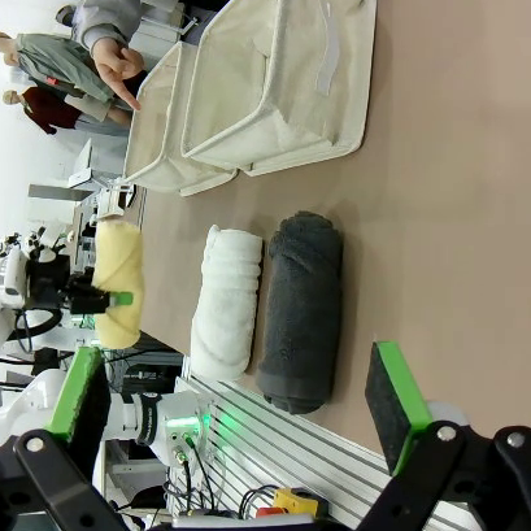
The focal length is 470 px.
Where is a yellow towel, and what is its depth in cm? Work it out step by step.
Location: (117, 273)
Opposite edges: (94, 284), (143, 284)
Apparent size = 143 - 94 = 49 px
Physical size ~ 8.1 cm
Depth = focal length * physical size / apparent size = 470 * 8.1 / 49 = 77.7 cm
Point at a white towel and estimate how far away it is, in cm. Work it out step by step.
Location: (226, 309)
Opposite edges: (215, 379), (236, 230)
Apparent size = sqrt((236 - 215)**2 + (379 - 230)**2) = 150 px
Physical size ~ 20.7 cm
Depth = focal length * physical size / apparent size = 470 * 20.7 / 150 = 64.9 cm
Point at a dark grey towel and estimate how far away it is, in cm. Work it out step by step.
Location: (295, 373)
Opposite edges: (292, 413), (311, 213)
Apparent size = sqrt((311 - 292)**2 + (413 - 213)**2) = 201 px
Physical size ~ 21.5 cm
Depth = focal length * physical size / apparent size = 470 * 21.5 / 201 = 50.3 cm
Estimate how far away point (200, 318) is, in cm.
63.6
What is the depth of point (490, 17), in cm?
36.5
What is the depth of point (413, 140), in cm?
44.4
